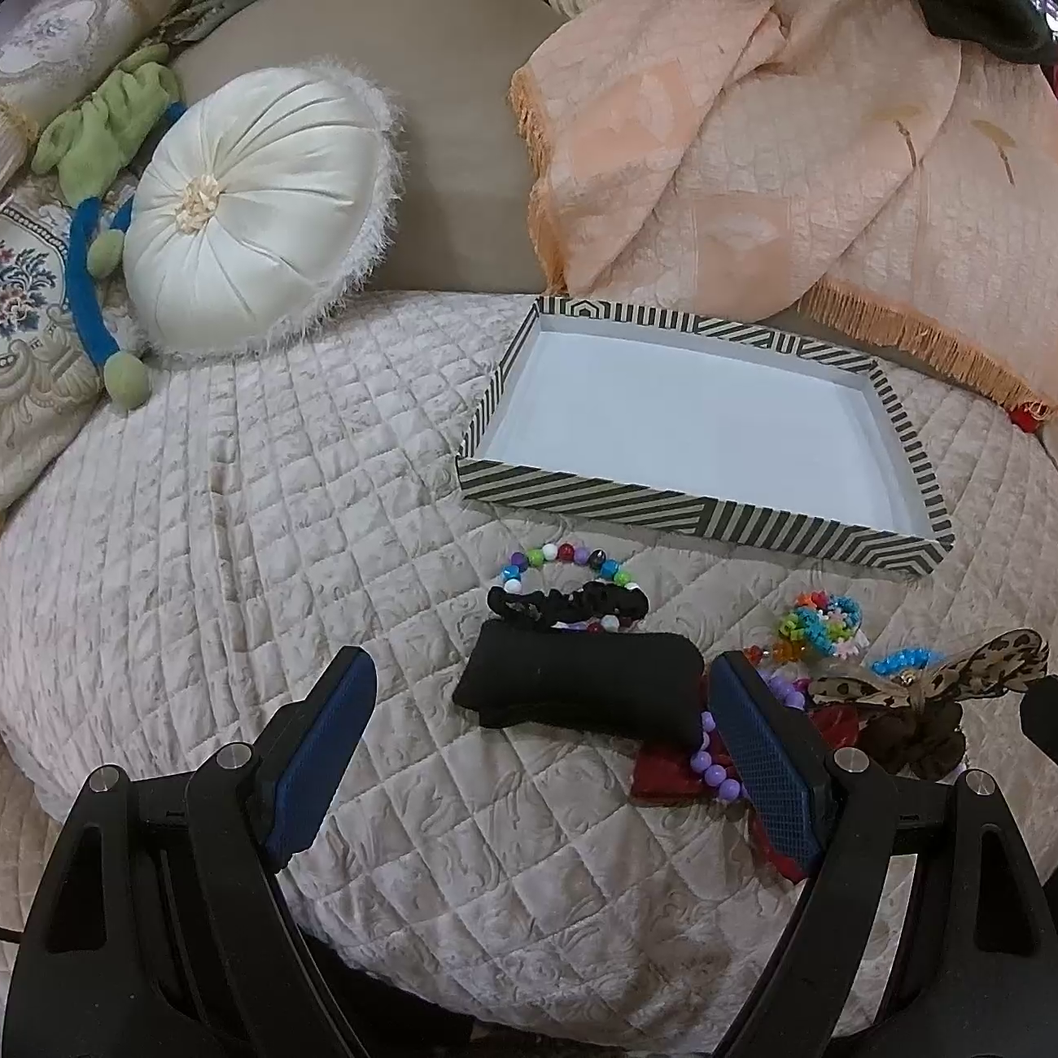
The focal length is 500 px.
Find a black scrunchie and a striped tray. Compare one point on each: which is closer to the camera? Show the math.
Black scrunchie: at (536, 611), depth: about 22.9 cm
Striped tray: at (487, 479), depth: about 29.9 cm
Compare the depths: 22.9 < 29.9
Closer to the camera: black scrunchie
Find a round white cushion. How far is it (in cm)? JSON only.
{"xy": [260, 211], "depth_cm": 37.2}
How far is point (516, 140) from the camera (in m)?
0.429
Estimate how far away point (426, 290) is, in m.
0.572
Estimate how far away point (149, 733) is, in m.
0.212
